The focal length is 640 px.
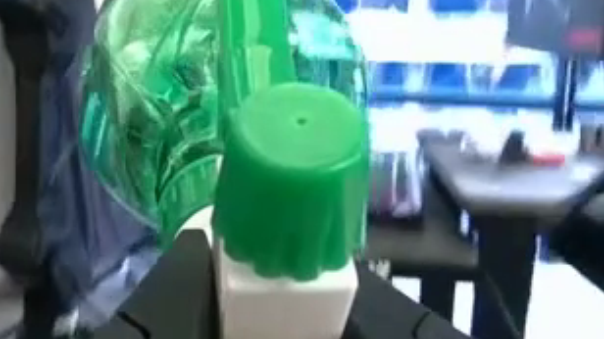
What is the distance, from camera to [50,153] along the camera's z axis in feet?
2.228

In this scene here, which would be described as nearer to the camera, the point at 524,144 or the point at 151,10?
the point at 151,10

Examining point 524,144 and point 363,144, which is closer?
point 363,144

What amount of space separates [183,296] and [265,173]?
0.021 meters

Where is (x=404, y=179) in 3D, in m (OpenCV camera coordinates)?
(0.187, 0.017, 1.243)

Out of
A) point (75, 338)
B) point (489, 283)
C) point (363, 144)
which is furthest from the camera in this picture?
point (489, 283)

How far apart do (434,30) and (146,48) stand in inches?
135.67

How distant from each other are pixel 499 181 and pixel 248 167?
3.370 ft

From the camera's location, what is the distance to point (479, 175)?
43.03 inches

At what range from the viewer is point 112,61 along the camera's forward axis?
0.137 m

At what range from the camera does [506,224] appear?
95.1cm

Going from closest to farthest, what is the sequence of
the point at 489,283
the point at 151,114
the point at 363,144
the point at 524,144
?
the point at 363,144, the point at 151,114, the point at 489,283, the point at 524,144

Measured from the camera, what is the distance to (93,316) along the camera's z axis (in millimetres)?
746

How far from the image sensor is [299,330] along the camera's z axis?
0.256 ft

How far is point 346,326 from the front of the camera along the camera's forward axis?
7.7 centimetres

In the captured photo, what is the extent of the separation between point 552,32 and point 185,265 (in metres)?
1.174

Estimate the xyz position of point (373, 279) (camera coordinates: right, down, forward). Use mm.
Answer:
(9, 15, 88)

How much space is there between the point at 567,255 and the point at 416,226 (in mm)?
899

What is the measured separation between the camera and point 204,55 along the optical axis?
129 mm

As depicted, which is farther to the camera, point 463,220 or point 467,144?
point 467,144

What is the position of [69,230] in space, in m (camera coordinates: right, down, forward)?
(-0.266, 0.070, 0.698)

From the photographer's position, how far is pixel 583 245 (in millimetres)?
183

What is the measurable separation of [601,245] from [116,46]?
0.444 ft
